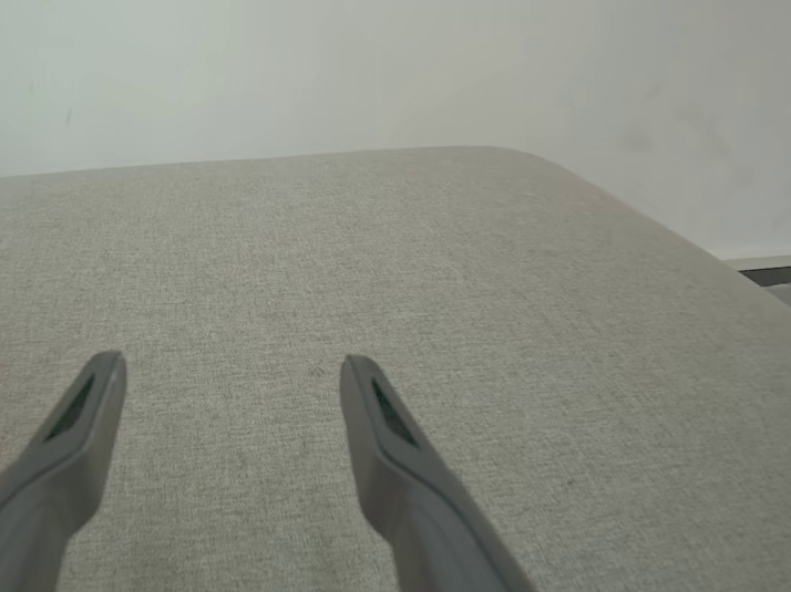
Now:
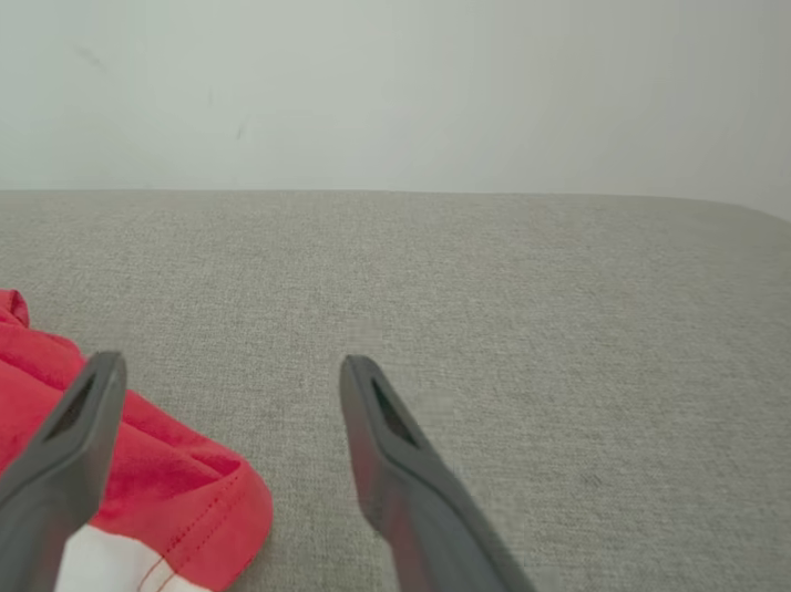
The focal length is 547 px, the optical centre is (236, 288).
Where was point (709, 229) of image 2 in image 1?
[463, 169]
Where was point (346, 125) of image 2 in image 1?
[169, 105]
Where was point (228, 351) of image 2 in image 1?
[14, 312]
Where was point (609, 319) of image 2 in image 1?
[359, 247]
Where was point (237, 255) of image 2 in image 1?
[37, 228]
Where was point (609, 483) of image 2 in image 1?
[331, 372]
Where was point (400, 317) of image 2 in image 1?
[180, 265]
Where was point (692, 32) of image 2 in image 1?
[459, 3]
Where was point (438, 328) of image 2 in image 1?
[212, 270]
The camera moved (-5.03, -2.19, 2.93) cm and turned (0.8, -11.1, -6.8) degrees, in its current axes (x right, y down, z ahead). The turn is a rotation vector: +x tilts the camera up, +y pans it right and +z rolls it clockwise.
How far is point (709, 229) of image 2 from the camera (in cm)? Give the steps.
Same point in image 1: (463, 169)
Lens distortion: too large to triangulate
Depth by eye ≈ 35.1 cm
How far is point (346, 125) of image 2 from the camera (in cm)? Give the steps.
Same point in image 1: (169, 105)
Lens distortion: small
Without the rotation = (169, 105) rotated by (-0.8, 11.1, 6.8) degrees = (297, 113)
Shift in x = 297 − 346 = -49 px
Pixels from centre = 297 − 236 = 61 px
Depth = (focal length × move right − pixels from centre × move ahead) ÷ shift = (547 × (-5.03) − 61 × 2.93) ÷ (-49) = (-2751.41 − 178.73) ÷ (-49) = -2930.14 ÷ (-49) = 59.8 cm
